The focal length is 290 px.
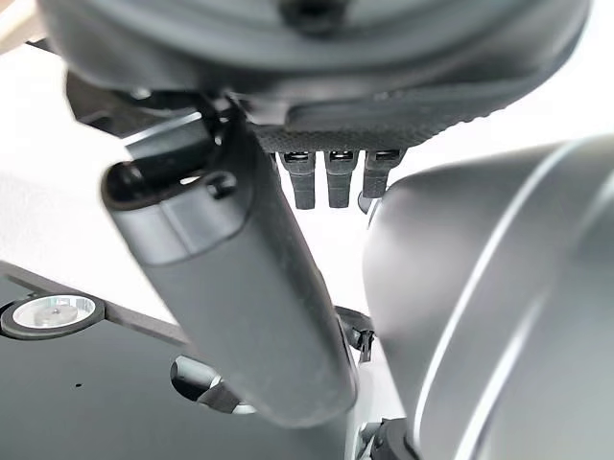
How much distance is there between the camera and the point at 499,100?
0.064 m

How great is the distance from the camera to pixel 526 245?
0.221 ft

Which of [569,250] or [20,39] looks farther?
[20,39]

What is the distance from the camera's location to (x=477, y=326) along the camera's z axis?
70 mm

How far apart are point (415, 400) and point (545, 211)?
5.8 centimetres

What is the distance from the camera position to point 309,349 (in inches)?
3.01

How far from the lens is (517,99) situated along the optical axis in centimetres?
6.5

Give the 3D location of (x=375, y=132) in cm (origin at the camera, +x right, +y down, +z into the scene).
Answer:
(1.9, -2.9, 8.2)

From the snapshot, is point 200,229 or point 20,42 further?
point 20,42

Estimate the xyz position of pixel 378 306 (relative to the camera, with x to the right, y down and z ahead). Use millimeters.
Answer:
(25, 25, 103)

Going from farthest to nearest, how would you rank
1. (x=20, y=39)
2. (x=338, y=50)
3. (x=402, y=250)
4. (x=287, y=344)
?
(x=20, y=39), (x=402, y=250), (x=287, y=344), (x=338, y=50)

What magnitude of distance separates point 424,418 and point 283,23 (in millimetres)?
92

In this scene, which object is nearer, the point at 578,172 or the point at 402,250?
the point at 578,172

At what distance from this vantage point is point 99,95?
5.2 centimetres

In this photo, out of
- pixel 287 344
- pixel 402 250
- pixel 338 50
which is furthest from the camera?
pixel 402 250

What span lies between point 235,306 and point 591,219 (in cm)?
7.8

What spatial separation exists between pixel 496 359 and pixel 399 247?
4.6 cm

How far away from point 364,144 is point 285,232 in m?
0.044

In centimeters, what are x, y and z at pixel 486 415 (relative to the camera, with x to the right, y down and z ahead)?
(3.8, 3.8, 6.2)

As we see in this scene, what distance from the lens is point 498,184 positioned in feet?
0.259

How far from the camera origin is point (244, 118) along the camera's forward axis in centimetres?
6.7

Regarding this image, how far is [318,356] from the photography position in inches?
3.10
